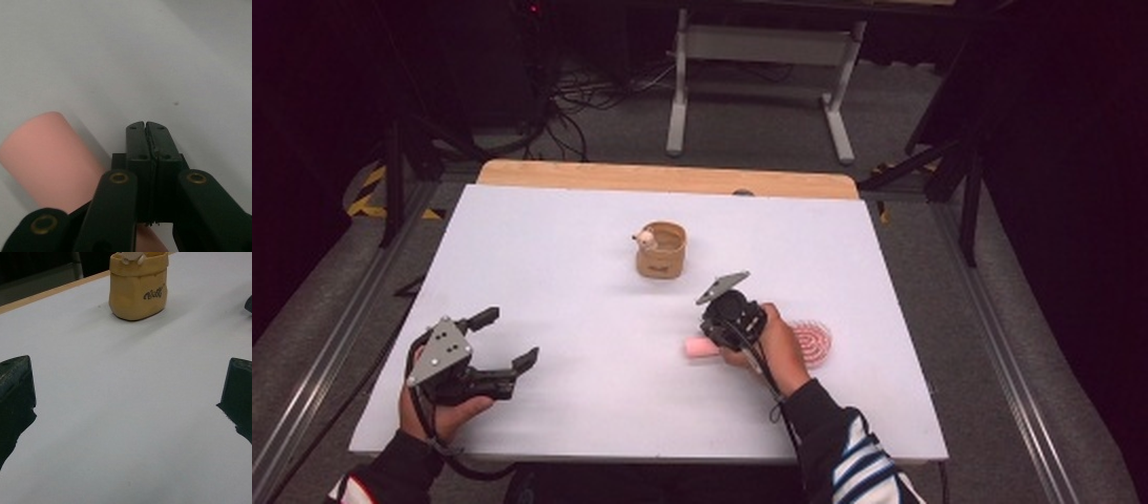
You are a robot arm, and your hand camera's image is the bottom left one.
Prompt: Please tell me the depth of point (162, 381) as seen from the camera.
Options: 219 millimeters | 454 millimeters | 106 millimeters | 51 millimeters
Response: 219 millimeters

Prompt: Please tell me the depth of point (219, 285) as seen from the camera.
Options: 242 millimeters | 405 millimeters
Response: 405 millimeters

Prompt: Please tell me the depth of point (30, 329) as seen from the camera.
Options: 175 millimeters | 327 millimeters
Response: 327 millimeters

